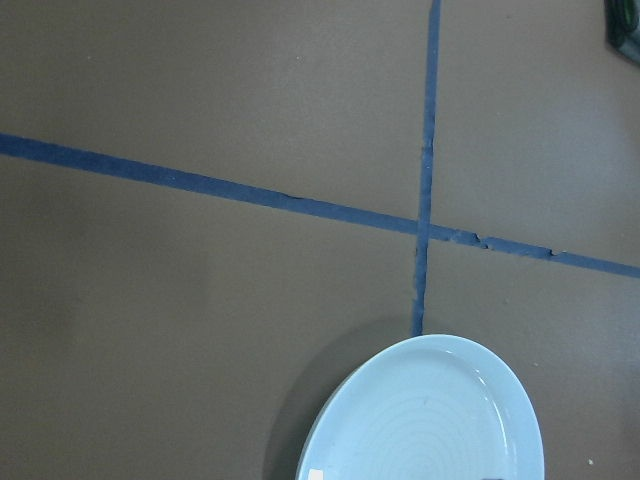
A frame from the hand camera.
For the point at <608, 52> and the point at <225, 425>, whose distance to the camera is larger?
The point at <608, 52>.

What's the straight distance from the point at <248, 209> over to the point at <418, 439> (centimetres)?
18.2 cm.

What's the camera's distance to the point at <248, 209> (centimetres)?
26.5 cm.

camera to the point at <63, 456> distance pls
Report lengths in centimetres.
21.4 cm.

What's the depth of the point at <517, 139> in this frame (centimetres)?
37.0 cm.

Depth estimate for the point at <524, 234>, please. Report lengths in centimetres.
36.3 cm.

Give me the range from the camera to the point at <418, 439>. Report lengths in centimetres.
29.9 cm.

